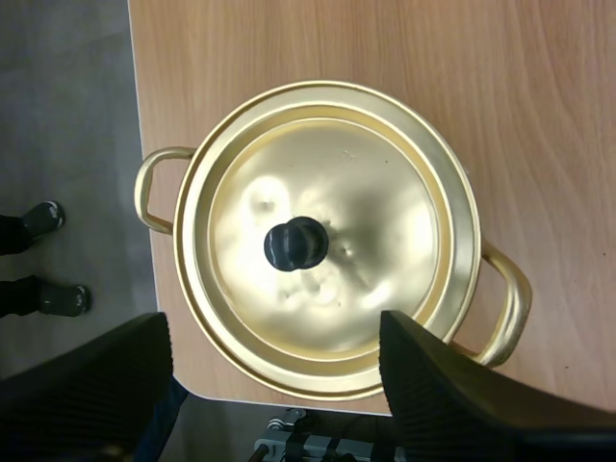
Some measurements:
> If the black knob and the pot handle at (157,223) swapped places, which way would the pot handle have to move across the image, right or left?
right
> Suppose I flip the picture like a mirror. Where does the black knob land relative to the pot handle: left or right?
left
